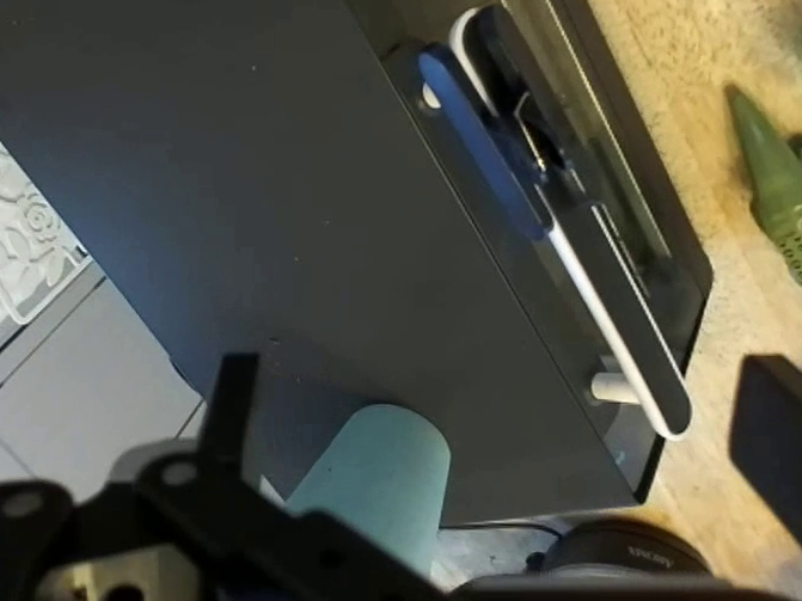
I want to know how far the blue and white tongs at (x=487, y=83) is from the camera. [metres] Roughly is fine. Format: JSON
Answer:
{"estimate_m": 0.31}
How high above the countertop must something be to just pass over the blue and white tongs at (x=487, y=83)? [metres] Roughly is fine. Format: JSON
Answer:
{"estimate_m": 0.20}
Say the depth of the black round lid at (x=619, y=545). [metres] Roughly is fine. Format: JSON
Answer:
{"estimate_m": 0.66}
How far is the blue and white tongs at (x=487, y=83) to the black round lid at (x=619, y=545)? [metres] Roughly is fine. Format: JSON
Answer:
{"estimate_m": 0.47}
